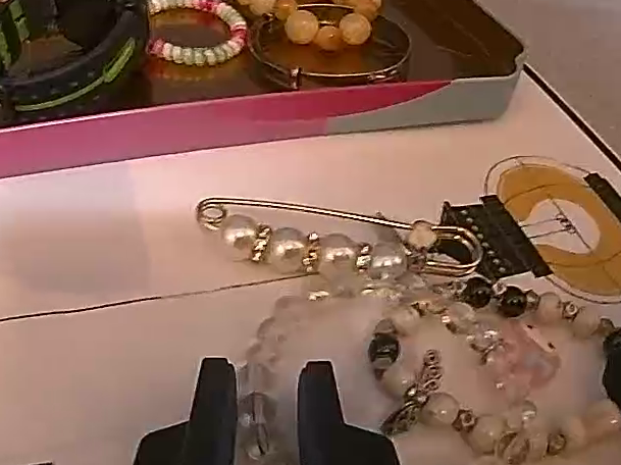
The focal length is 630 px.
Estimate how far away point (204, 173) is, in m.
0.18
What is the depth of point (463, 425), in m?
0.13
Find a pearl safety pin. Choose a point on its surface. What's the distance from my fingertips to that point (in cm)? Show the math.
Where the fingertips would meet: at (265, 381), depth ≈ 13.1 cm
Pearl safety pin: at (291, 250), depth ≈ 15.8 cm
Forward = object depth − fingertip depth = 15.8 − 13.1 = 2.7 cm
Right of the fingertips ≈ 0.6 cm
Down from the fingertips ≈ -2.7 cm
Straight-line distance = √(forward² + right² + down²) = √(2.7² + 0.6² + (-2.7)²) = 3.9 cm
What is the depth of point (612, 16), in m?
0.32
